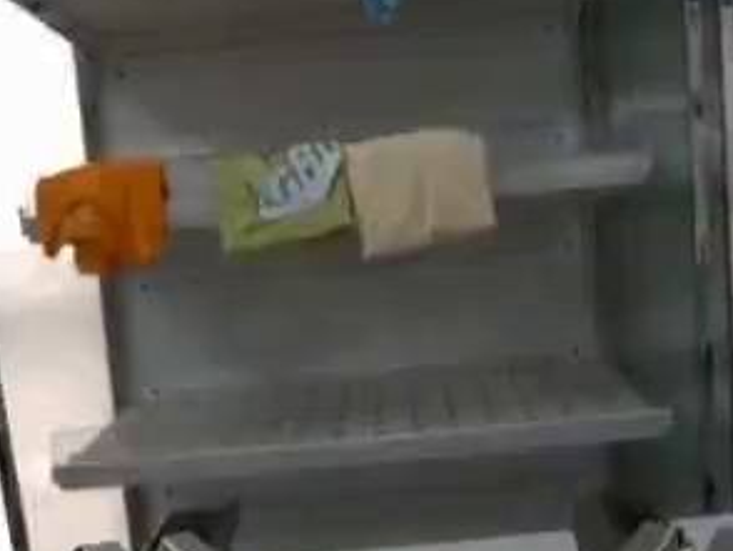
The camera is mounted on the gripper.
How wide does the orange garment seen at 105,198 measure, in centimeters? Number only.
18.2

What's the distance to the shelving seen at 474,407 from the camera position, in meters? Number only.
1.268

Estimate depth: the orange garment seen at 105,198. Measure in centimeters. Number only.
111.3

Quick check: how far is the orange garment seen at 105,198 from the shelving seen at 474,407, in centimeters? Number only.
62.2

